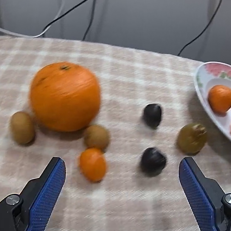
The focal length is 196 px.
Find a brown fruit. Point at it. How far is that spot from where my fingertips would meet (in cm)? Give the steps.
Where the fingertips would meet: at (122, 159), depth: about 13.1 cm
Brown fruit: at (96, 138), depth: about 17.6 cm
Ahead = object depth - fingertip depth = 17.6 - 13.1 = 4.5 cm
Right of the fingertips: about -2.3 cm
Down from the fingertips: about -0.8 cm
Total distance = sqrt(ahead^2 + right^2 + down^2) = sqrt(4.5^2 + (-2.3)^2 + (-0.8)^2) = 5.1 cm
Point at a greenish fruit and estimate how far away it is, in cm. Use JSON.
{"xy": [191, 138], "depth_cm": 19.5}
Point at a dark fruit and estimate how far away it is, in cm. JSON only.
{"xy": [153, 161], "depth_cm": 17.4}
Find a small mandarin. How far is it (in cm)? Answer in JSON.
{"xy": [92, 164], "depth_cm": 16.0}
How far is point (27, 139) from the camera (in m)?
0.17
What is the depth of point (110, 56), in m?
0.29
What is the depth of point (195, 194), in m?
0.09
